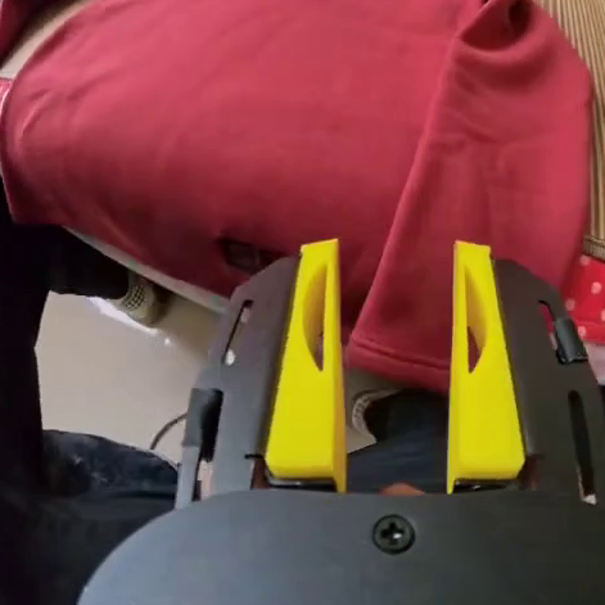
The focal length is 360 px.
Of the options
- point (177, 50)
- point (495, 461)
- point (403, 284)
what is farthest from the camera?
point (177, 50)

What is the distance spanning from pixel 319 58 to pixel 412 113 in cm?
9.9

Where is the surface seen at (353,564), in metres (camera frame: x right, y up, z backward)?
(0.005, -0.039, -0.046)

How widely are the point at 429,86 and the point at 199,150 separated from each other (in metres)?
0.176

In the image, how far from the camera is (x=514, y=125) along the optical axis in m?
0.211

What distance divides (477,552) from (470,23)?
359mm

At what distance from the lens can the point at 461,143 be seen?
0.669ft

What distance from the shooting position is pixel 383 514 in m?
0.051

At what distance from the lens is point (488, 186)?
199 mm

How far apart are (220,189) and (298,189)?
56mm

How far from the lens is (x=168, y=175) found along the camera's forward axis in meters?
0.249

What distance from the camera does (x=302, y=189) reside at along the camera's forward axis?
0.718 feet

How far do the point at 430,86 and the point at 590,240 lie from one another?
16.4 cm

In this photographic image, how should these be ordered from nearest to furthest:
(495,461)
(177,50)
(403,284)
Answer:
(495,461) → (403,284) → (177,50)

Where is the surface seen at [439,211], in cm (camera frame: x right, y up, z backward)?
(7.8, 5.2, -19.4)

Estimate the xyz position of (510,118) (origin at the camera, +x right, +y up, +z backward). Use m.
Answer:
(0.149, 0.136, -0.213)

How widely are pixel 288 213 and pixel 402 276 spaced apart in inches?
3.25

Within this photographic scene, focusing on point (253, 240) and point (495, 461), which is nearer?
point (495, 461)

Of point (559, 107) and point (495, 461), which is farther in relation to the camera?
point (559, 107)

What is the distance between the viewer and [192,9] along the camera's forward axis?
11.84 inches

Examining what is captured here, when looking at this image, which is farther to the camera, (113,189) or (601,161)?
(113,189)

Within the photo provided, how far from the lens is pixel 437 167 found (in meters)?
0.198

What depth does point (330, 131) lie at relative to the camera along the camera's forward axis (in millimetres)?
225
